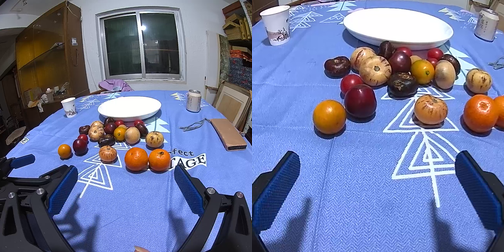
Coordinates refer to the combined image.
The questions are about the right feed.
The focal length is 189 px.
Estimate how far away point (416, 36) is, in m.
0.417
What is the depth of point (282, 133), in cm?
19.9
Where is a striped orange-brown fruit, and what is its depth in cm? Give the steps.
Pixel: (431, 109)
Edge pixels: (414, 104), (446, 117)
Span in pixels = √((446 - 414)² + (117 - 104)²) = 35 px
Real span ≈ 4.0 cm
Depth = focal length · real span / span in pixels = 189 · 4.0 / 35 = 21.6 cm
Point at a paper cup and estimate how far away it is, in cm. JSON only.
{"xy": [275, 29], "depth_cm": 36.0}
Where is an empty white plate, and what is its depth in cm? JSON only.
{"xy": [398, 27], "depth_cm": 45.4}
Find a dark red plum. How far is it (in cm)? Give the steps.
Pixel: (360, 101)
Edge pixels: (355, 84), (364, 119)
Span in pixels = √((364 - 355)² + (119 - 84)²) = 36 px
Real span ≈ 4.2 cm
Depth = focal length · real span / span in pixels = 189 · 4.2 / 36 = 22.1 cm
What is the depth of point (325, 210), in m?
0.137
